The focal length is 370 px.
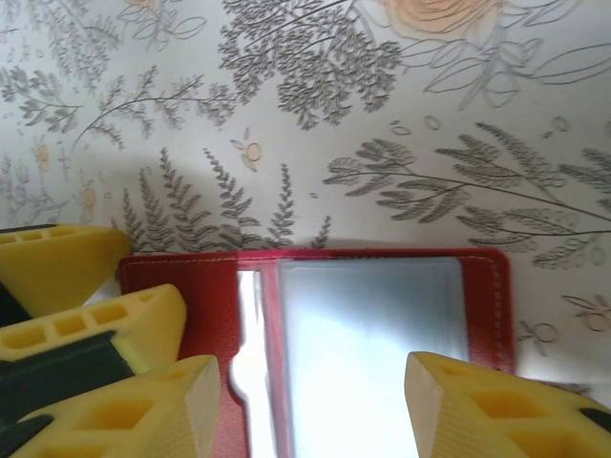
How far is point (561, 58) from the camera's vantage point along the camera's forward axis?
0.327 feet

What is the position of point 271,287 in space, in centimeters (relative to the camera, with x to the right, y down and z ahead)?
(-1.5, 2.4, 15.0)

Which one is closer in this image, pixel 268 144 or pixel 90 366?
pixel 90 366

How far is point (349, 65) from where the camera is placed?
130 mm

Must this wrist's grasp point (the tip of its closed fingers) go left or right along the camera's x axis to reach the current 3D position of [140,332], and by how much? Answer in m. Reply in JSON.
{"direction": "left", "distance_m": 0.055}

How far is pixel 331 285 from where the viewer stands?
139 millimetres

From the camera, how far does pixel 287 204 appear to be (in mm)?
149

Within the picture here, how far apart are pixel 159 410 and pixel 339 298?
0.270 ft

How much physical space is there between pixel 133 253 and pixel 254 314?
92 mm

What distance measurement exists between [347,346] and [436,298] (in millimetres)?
39

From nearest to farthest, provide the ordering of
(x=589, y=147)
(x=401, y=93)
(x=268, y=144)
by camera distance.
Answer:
(x=589, y=147), (x=401, y=93), (x=268, y=144)

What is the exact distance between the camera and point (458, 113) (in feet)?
0.37

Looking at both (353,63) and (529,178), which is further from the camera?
(353,63)

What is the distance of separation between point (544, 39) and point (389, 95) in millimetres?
45

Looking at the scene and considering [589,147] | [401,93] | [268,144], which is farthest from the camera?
[268,144]

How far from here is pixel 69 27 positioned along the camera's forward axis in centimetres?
21.5

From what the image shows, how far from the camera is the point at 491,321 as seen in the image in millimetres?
112

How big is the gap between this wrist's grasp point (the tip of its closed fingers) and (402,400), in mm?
53

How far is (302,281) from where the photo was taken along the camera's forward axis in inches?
5.76

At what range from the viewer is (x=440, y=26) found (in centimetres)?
11.4

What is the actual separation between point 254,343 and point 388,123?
100 mm

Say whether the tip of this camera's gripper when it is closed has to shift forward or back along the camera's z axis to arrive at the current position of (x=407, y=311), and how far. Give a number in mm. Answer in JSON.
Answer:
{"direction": "forward", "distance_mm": 32}

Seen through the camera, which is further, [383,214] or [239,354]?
[239,354]

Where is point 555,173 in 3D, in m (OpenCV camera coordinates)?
(0.069, -0.015, 0.103)

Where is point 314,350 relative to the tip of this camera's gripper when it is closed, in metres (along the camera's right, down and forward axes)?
(0.001, 0.012, 0.052)

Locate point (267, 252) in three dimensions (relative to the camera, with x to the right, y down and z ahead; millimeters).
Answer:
(-16, 10, 150)

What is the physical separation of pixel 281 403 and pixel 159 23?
0.18 m
